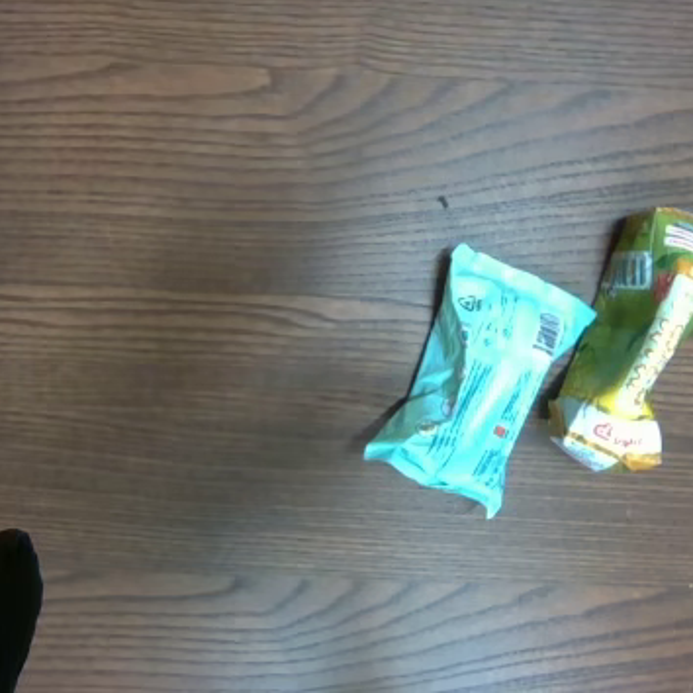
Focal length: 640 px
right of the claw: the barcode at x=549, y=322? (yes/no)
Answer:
Yes
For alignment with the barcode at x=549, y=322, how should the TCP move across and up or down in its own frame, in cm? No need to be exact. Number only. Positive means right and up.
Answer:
(10, -6)
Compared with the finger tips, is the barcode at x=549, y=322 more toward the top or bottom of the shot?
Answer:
Top
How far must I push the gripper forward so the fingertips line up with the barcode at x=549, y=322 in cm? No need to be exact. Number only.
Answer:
23
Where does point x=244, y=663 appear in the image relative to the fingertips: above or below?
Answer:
Below
